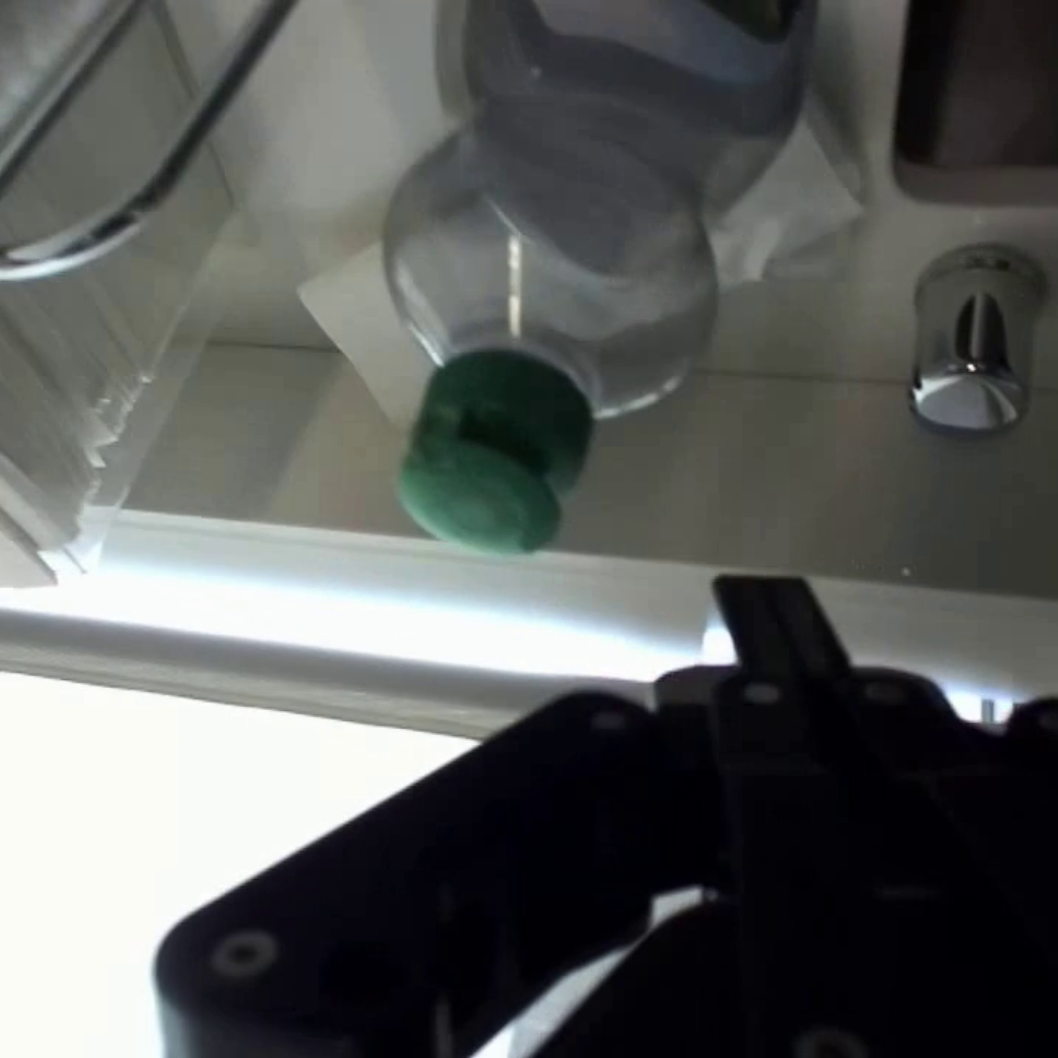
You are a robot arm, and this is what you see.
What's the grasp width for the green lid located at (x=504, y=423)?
Looks like 28 millimeters.
